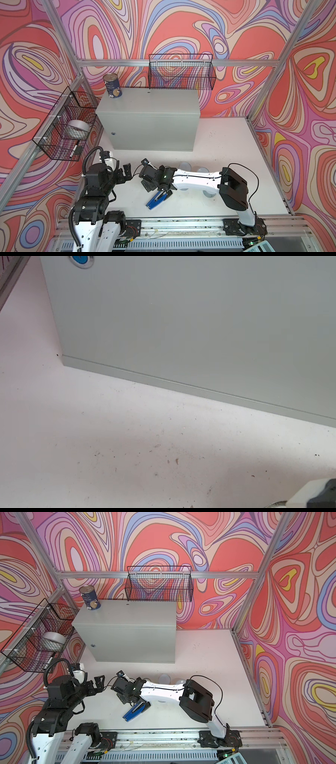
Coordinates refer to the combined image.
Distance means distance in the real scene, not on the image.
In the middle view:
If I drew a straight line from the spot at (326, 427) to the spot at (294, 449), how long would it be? 3.4 in.
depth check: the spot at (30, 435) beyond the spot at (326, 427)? Nope.
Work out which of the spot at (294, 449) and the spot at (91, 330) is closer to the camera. The spot at (91, 330).
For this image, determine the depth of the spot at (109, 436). 13.7 in.
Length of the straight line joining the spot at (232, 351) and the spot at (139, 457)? 7.1 in.
